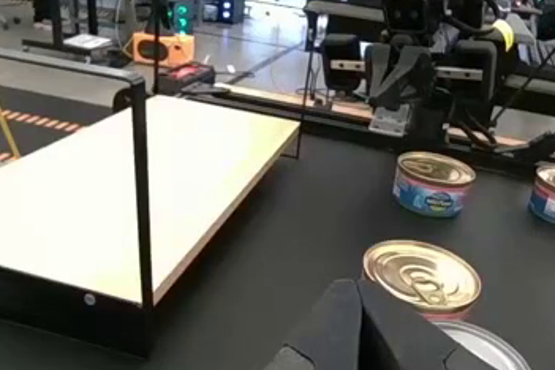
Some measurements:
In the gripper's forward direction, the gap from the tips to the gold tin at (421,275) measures 24.4 centimetres.
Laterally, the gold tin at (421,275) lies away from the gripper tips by 7.6 centimetres to the right.
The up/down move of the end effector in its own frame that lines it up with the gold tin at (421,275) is 11.0 centimetres down.
